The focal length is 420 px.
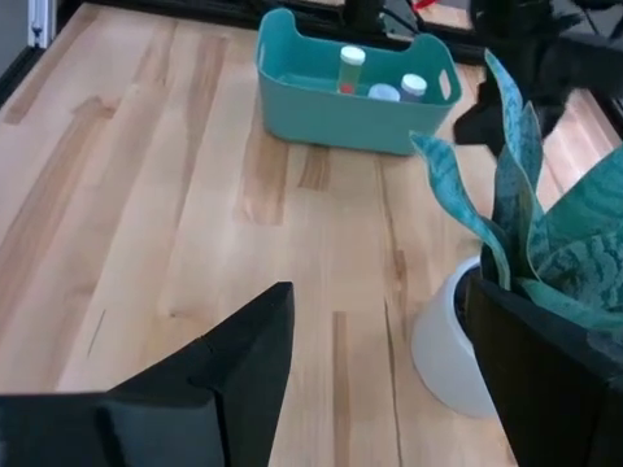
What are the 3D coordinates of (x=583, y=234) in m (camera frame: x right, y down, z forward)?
(0.154, 0.000, 0.226)

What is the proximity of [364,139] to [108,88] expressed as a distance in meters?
0.275

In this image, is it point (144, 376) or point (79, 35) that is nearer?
point (144, 376)

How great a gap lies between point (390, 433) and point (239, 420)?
248 millimetres

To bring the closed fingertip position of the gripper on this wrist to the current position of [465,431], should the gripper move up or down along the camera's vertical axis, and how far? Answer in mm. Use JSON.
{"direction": "down", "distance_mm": 121}

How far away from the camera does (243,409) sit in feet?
0.232

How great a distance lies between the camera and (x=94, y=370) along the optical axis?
0.291 meters

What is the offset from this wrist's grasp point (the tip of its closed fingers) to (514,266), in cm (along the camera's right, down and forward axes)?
(7.8, -0.2, 9.0)

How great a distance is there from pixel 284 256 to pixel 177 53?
314mm

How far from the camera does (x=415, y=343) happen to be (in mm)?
315

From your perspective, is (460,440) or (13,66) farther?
(13,66)

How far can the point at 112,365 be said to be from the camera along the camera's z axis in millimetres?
294

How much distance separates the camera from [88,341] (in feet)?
0.990

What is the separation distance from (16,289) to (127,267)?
0.072m

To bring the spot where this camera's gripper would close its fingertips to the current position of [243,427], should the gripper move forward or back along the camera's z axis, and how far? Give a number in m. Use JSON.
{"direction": "back", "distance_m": 0.037}

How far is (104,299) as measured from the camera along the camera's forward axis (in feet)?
1.057

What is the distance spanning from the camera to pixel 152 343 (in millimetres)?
306

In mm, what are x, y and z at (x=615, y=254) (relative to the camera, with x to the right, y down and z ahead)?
(150, 11, 196)

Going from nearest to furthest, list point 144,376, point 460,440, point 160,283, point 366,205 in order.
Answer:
point 144,376, point 460,440, point 160,283, point 366,205

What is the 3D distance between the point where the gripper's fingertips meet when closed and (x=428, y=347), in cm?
20.6

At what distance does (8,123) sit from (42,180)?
85mm

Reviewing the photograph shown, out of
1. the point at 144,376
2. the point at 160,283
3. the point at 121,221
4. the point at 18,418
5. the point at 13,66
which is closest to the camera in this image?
the point at 18,418

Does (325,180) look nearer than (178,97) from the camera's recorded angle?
Yes

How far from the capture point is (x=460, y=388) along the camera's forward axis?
0.906 feet

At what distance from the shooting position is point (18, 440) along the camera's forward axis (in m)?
0.038

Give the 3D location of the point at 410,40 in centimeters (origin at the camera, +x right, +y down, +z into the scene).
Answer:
(14.0, -27.1, 58.5)
